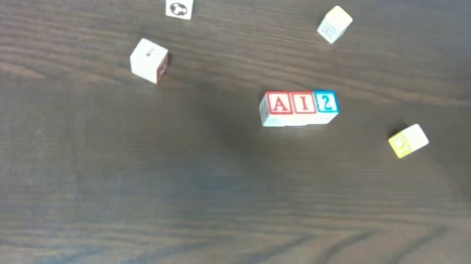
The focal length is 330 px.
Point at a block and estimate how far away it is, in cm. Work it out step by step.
Pixel: (149, 56)
Edge pixels: (132, 52), (165, 69)
Apparent size = sqrt((165 - 132)^2 + (69 - 52)^2) = 37 px
Actual size: about 3.8 cm
Distance = focal length * actual size / apparent size = 330 * 3.8 / 37 = 33.9 cm
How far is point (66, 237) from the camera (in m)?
0.307
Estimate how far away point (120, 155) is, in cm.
34.2
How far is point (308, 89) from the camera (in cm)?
42.9
